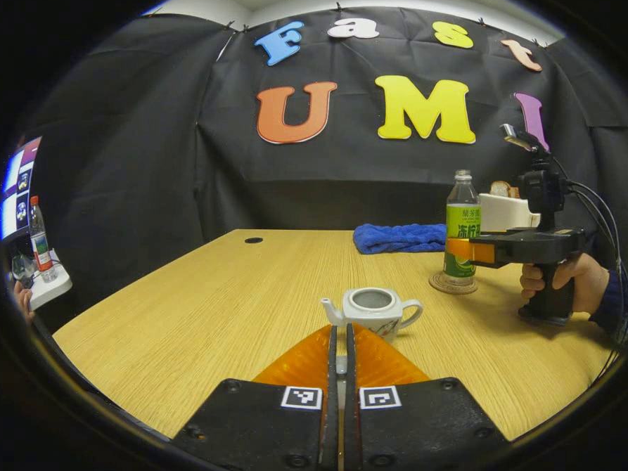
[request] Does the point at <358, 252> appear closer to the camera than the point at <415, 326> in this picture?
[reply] no
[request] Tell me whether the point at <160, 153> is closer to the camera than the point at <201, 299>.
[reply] no
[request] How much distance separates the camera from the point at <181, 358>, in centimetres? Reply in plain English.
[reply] Depth: 17.1 centimetres.
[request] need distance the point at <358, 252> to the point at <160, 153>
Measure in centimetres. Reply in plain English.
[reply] Best guess: 76.2 centimetres.
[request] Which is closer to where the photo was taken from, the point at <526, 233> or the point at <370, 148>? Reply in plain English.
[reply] Going with the point at <526, 233>.
